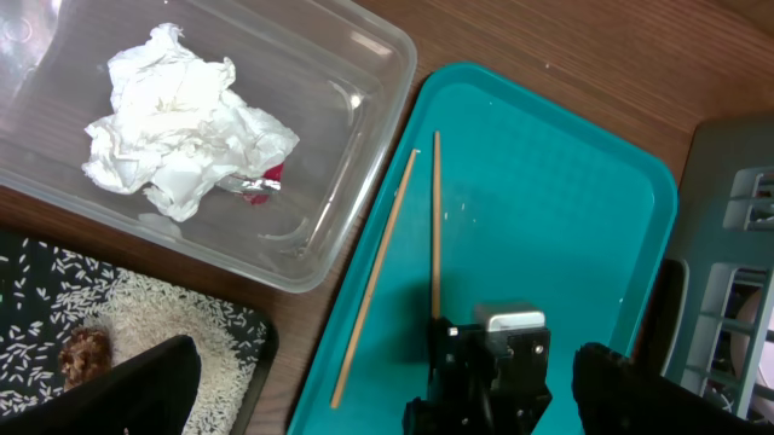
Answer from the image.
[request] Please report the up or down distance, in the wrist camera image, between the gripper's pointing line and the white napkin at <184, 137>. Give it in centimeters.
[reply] up 0.4 centimetres
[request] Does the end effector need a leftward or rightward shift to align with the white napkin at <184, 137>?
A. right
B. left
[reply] B
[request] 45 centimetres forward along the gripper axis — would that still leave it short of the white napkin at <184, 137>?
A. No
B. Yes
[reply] A
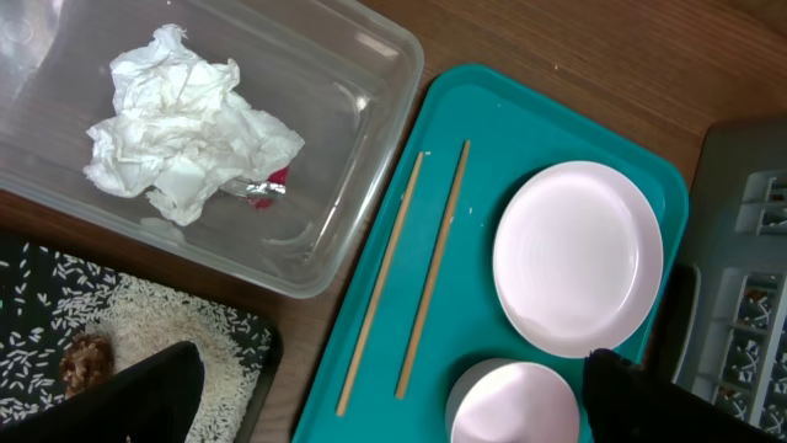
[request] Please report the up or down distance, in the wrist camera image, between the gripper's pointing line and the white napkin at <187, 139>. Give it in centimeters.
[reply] up 0.4 centimetres
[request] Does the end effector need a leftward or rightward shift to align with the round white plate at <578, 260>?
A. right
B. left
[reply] A
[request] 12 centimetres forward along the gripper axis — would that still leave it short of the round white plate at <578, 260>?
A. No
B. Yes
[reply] B
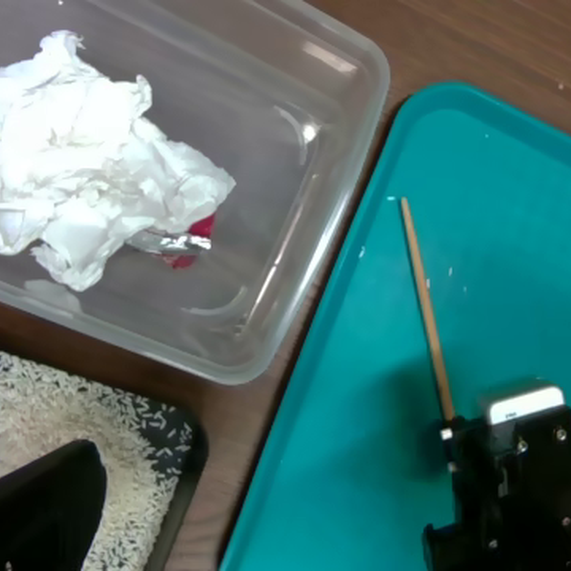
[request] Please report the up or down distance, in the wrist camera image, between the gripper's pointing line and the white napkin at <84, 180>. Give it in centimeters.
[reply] up 0.4 centimetres
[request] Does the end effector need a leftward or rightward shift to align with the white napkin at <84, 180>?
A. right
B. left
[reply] B
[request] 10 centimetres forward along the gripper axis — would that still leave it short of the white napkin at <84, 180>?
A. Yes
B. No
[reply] A
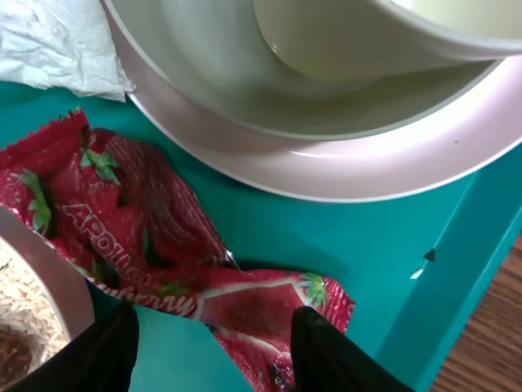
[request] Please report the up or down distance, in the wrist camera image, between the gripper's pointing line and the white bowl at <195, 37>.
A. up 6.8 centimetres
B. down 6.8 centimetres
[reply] A
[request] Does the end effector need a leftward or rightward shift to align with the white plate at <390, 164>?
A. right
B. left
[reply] A
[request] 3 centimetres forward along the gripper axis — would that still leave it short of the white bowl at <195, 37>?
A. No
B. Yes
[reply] B
